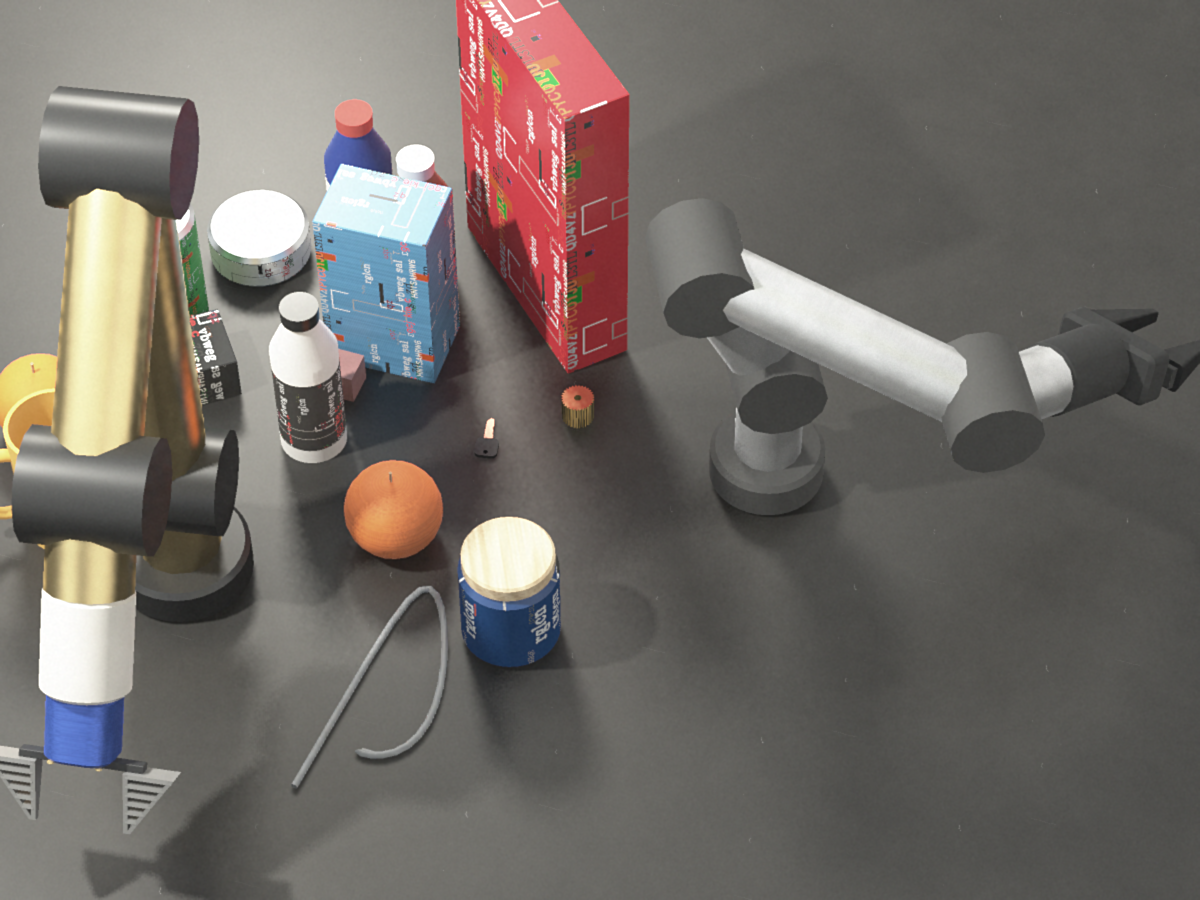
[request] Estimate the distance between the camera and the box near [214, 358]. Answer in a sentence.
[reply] Looking through the camera, the box near [214, 358] is about 2.45m away.
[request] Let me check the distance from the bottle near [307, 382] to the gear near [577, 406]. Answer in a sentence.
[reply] In the real scene, the bottle near [307, 382] and the gear near [577, 406] are separated by 0.22m, point to point.
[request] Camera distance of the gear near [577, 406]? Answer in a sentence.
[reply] The gear near [577, 406] appears at a camera distance of 2.44m.
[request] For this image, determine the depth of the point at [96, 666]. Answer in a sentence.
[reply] The depth of the point at [96, 666] is 2.06m.
